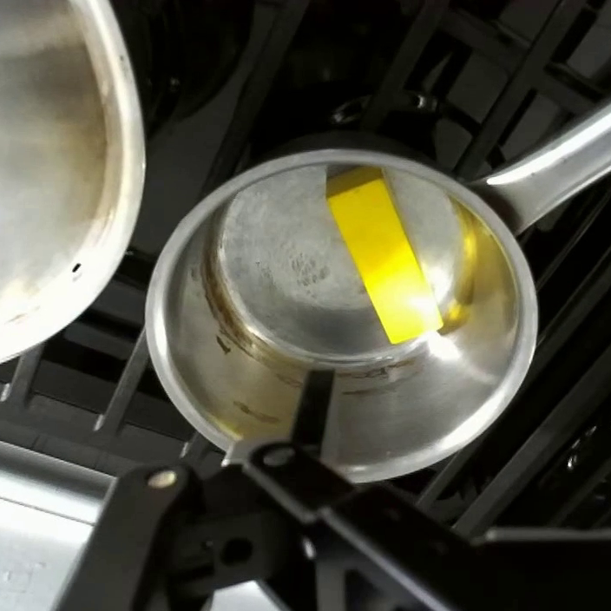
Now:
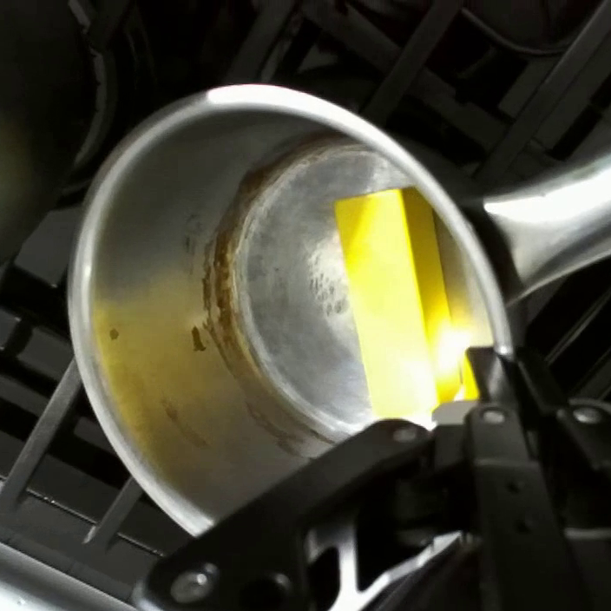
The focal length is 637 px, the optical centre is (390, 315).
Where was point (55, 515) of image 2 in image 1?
[152, 438]
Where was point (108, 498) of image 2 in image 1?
hidden
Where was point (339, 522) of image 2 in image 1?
on the gripper
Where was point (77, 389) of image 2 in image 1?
hidden
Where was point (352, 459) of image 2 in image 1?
on the gripper
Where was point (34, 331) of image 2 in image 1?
hidden
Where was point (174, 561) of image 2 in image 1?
on the gripper
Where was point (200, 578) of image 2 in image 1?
on the gripper
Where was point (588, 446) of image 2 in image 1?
on the gripper
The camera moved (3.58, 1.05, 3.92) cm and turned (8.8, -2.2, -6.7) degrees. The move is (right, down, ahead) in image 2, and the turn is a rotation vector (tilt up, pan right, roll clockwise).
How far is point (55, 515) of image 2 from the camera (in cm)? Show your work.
Match in image 1: (152, 438)
Lens distortion: small
Corrected for the turn = (152, 438) rotated by (-8.8, 2.2, 6.7) degrees = (152, 512)
Parallax in x = 152 - 55 = 97 px
Pixels from centre = 152 - 390 = -238 px
Depth = (focal length * move right - pixels from centre * move ahead) / parallax = (637 * 3.58 - (-238) * 3.92) / 97 = (2280.46 - (-932.96)) / 97 = 3213.42 / 97 = 33.1 cm
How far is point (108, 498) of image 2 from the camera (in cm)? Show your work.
Match in image 1: hidden, so can't triangulate
Estimated depth: about 33.6 cm
